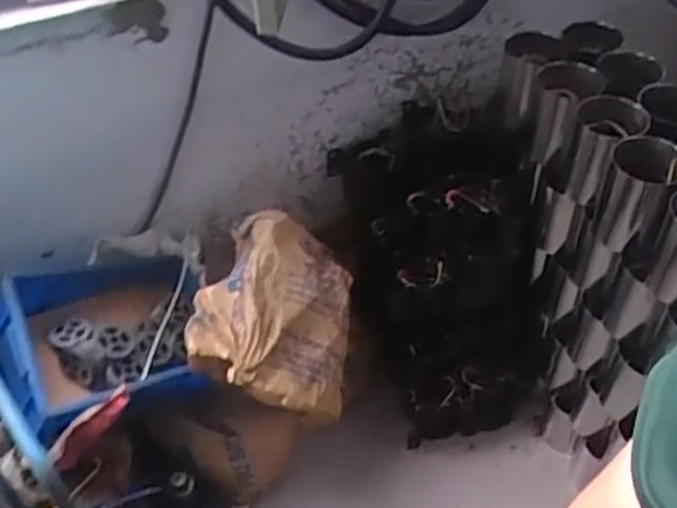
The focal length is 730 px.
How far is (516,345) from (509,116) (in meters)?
0.52

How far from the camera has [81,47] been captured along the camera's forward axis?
1343 millimetres

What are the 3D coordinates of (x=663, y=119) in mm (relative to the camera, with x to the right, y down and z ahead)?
(559, -232, 1233)

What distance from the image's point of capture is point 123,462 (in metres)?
1.51

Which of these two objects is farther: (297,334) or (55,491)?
(297,334)

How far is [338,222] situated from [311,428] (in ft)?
1.73

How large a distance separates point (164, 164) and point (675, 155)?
3.343 feet

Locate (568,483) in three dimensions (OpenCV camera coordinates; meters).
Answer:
(0.519, 0.518, 1.625)

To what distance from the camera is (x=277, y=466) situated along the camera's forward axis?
5.338 ft

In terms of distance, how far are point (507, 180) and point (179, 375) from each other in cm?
79.2

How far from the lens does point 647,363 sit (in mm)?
1260

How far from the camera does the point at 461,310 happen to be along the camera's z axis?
1.59 m

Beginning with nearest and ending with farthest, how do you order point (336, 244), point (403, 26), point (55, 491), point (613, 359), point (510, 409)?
1. point (55, 491)
2. point (613, 359)
3. point (403, 26)
4. point (510, 409)
5. point (336, 244)

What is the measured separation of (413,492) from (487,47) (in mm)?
1038

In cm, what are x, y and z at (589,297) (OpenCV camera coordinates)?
(48.7, 8.4, 139.8)

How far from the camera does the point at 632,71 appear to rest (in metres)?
1.32

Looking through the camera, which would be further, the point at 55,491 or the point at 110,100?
the point at 110,100

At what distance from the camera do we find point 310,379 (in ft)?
4.67

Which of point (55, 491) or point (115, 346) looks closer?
point (55, 491)

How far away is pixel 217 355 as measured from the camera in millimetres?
1379

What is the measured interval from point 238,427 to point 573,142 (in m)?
0.93

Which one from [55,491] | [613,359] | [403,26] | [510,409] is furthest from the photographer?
[510,409]

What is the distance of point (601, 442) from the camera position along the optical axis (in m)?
1.48
